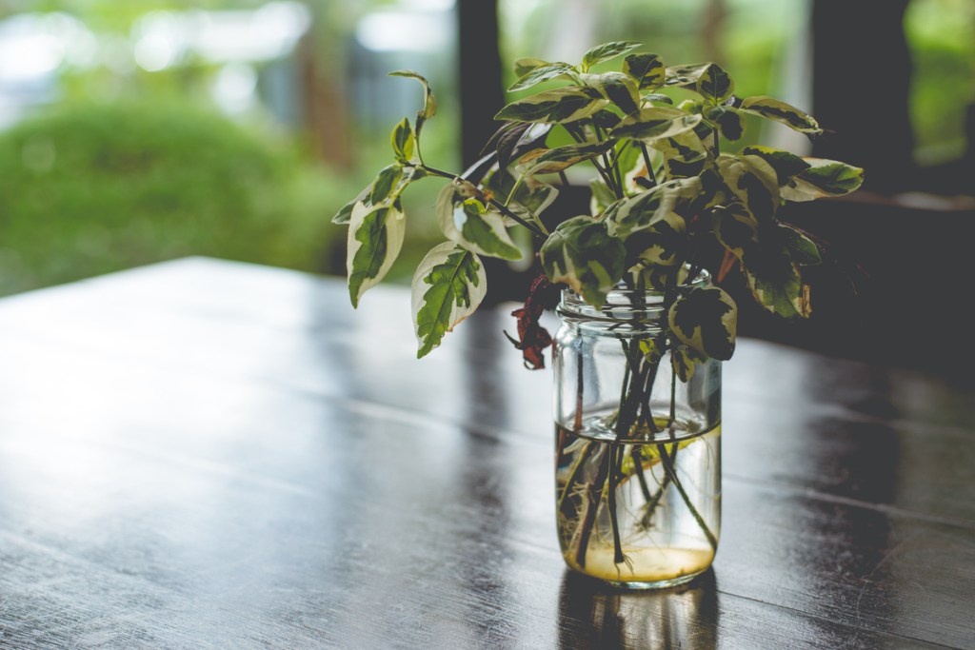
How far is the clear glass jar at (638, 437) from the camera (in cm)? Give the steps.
Edge pixels: (626, 284), (624, 587)
Physical size ≈ 13.6 cm
Apparent size = √((626 - 624)² + (587 - 284)²) = 303 px
Focal length ≈ 1960 px
Distance from the camera = focal length · physical size / apparent size = 1960 · 13.6 / 303 = 88.0 cm
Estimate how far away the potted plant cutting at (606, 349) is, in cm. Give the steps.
Edge pixels: (773, 98), (584, 575)
Physical size ≈ 22.1 cm
Apparent size = √((773 - 584)² + (575 - 98)²) = 513 px
Distance from the camera = focal length · physical size / apparent size = 1960 · 22.1 / 513 = 84.4 cm
